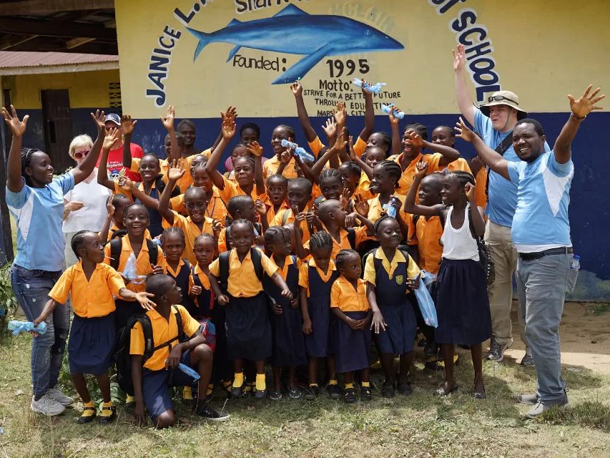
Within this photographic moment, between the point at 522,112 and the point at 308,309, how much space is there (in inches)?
82.8

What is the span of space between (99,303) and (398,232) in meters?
1.91

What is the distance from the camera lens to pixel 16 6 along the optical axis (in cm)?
768

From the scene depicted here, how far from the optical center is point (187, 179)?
5736 millimetres

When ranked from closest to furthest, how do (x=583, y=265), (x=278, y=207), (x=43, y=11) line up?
(x=278, y=207) < (x=583, y=265) < (x=43, y=11)

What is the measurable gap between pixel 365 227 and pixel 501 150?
1.09 meters

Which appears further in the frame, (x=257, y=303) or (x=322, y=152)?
(x=322, y=152)

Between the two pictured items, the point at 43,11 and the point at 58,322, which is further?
the point at 43,11

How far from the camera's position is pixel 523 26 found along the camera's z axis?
6307 millimetres

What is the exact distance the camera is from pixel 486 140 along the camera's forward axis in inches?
200

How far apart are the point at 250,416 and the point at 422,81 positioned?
147 inches

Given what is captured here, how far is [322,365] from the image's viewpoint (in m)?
5.05

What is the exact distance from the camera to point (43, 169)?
433 centimetres

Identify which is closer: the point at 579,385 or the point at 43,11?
the point at 579,385

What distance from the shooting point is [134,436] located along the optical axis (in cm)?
408

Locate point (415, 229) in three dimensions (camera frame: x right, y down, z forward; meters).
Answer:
(0.78, 0.00, 4.98)

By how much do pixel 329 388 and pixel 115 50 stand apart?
847 cm

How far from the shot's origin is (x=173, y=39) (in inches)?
296

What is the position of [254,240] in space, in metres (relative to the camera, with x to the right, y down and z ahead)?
(-0.34, 0.07, 4.70)

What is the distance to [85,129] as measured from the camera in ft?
49.9

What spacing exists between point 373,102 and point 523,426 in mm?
3712

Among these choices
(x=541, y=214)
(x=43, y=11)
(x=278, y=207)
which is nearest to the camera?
(x=541, y=214)

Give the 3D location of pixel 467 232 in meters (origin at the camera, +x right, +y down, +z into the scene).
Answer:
(1.02, 0.02, 4.43)
